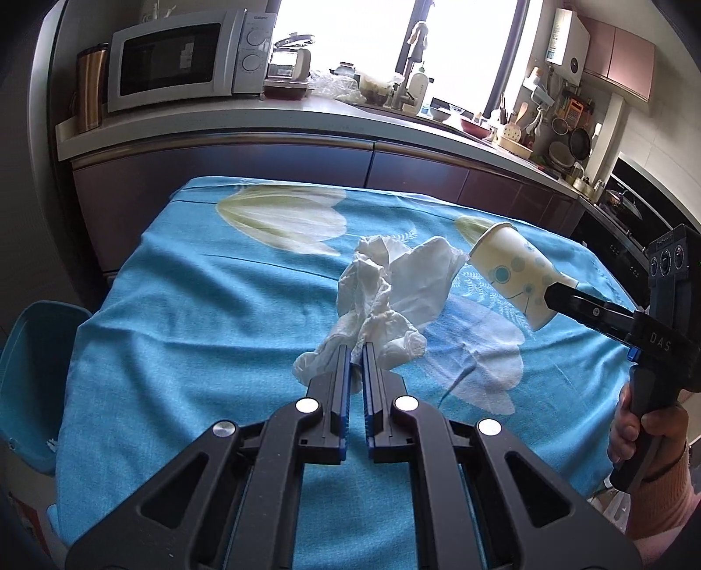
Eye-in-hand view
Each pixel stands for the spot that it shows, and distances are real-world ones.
From the spot at pixel (440, 80), how far is the spot at pixel (458, 162)? Answer in a sentence. -> I'd say 33.6 in.
Check whether the distance from the camera to the spot at pixel (440, 80) exceeds 90 in. -> No.
how far away is the spot at pixel (178, 256) from the spot at pixel (551, 134)
Tell me briefly. -> Just about 86.3 in.
What is the depth value of the spot at pixel (178, 256)? Tell me briefly. -> 7.8 in, roughly.
depth of the spot at pixel (143, 352)
Tell me briefly. -> Looks like 5.3 in.
Please report the distance between the lens and the spot at pixel (551, 134). Tell me briefly. -> About 51.9 in.
